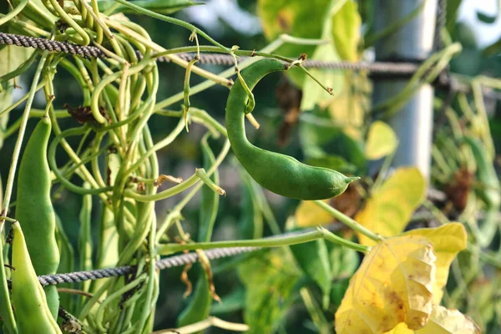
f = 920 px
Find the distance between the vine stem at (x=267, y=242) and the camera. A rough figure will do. approx. 51 cm
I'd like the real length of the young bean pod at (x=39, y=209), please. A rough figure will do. approx. 10 cm
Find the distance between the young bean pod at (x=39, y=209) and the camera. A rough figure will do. approx. 46 cm
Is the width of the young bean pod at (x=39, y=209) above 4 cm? no
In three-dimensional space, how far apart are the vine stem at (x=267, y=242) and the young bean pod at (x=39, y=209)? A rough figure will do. approx. 13 cm
